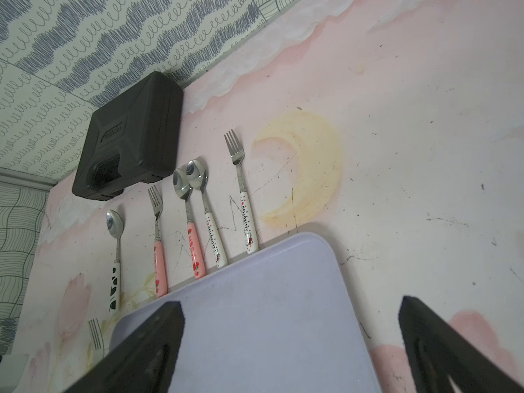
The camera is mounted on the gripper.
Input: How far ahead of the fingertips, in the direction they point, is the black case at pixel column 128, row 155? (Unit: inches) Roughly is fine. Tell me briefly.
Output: Something like 12 inches.
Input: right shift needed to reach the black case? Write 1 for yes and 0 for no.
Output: 0
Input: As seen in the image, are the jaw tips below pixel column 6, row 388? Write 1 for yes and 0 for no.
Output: 0.
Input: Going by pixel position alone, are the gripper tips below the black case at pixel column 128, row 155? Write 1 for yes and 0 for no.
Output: 1.
